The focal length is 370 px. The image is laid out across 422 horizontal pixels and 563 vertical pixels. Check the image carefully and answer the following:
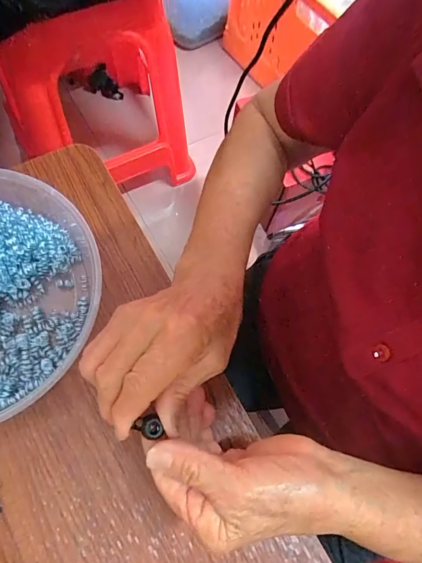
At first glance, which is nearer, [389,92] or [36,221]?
[389,92]

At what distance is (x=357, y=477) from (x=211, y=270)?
0.519ft

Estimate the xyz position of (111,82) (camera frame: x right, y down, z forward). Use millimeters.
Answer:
(-333, -654, 1254)

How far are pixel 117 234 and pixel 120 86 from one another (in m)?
1.125

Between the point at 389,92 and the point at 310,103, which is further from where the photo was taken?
the point at 310,103

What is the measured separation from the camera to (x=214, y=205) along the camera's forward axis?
30.5cm

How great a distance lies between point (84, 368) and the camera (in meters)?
0.224

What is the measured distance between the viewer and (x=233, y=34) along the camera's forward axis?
138.9 cm

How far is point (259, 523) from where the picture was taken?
19.4cm

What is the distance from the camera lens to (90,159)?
0.396 m

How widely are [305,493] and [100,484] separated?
170 millimetres

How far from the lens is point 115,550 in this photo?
0.264 meters

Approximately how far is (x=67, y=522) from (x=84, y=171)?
32.4cm

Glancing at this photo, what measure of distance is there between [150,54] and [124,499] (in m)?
0.822

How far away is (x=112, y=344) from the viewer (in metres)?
0.222

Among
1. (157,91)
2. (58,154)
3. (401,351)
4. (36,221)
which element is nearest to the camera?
(401,351)

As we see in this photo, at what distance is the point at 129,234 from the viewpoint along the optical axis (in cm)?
36.6

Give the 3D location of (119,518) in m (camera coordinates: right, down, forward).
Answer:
(-0.071, 0.185, 0.274)

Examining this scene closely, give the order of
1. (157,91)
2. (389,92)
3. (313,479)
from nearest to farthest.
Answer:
(313,479), (389,92), (157,91)

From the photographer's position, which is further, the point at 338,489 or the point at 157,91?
the point at 157,91

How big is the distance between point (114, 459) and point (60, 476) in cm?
4.4

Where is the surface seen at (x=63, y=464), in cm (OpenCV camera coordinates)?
(-12.0, 14.8, 28.6)

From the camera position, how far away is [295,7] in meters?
1.202
